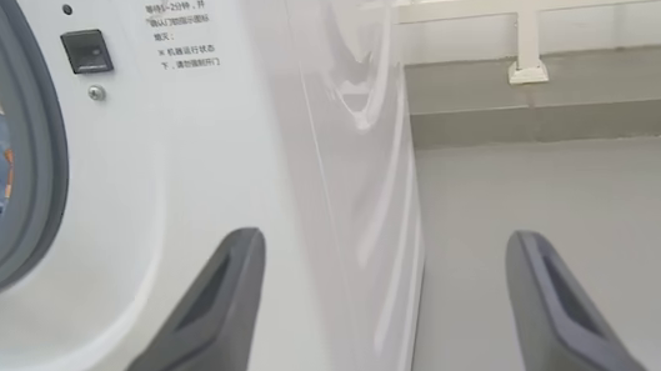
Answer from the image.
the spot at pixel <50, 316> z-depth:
45 cm.
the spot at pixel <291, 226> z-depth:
34 cm.
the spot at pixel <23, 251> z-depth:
41 cm.
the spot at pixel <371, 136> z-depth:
53 cm.
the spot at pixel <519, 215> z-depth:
96 cm.
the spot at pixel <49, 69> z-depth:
34 cm.
